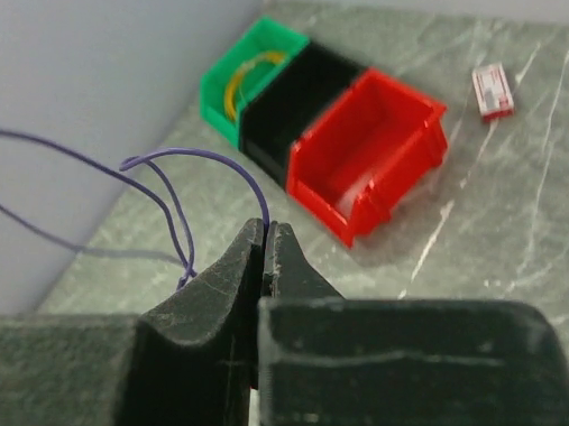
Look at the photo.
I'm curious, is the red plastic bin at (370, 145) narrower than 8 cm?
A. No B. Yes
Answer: A
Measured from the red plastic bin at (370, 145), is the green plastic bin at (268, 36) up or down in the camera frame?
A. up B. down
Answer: A
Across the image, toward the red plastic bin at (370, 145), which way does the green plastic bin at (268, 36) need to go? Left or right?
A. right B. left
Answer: A
